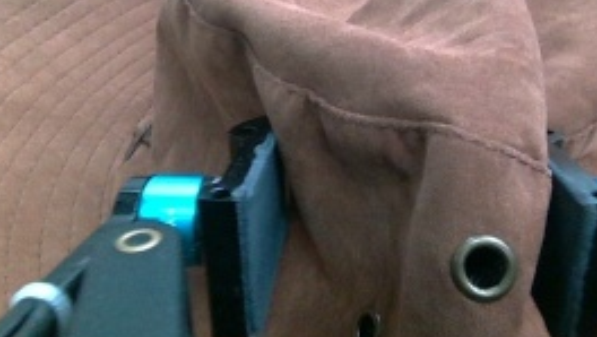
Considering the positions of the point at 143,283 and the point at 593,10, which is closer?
the point at 143,283

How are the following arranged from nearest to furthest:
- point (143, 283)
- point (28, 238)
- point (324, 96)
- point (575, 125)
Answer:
point (143, 283) → point (324, 96) → point (575, 125) → point (28, 238)

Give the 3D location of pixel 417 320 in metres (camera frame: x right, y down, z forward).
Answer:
(0.018, 0.023, 0.075)

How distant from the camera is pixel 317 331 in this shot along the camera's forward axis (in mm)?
98

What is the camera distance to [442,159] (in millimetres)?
72

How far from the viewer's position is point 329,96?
85 millimetres

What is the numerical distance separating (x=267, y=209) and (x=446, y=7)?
0.06 m

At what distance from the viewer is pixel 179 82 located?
119mm

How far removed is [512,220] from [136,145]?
136 millimetres

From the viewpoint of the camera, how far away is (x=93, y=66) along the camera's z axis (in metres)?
0.20

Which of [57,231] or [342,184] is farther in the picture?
[57,231]

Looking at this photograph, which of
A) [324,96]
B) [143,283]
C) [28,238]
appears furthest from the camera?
[28,238]

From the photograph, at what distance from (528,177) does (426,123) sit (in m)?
0.02

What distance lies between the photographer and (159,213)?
0.08m

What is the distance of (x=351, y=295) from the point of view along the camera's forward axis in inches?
3.68

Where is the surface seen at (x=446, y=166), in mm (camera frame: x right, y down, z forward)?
(22, 0, 71)

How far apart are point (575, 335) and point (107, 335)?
6.2 centimetres

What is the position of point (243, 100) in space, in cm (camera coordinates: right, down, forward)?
(-1.1, -1.4, 10.1)

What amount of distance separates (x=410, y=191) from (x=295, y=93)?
0.093 ft

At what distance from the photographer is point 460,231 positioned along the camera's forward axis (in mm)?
70

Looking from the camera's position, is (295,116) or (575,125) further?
(575,125)

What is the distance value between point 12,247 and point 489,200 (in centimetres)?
12.7

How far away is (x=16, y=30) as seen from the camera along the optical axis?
0.636 feet
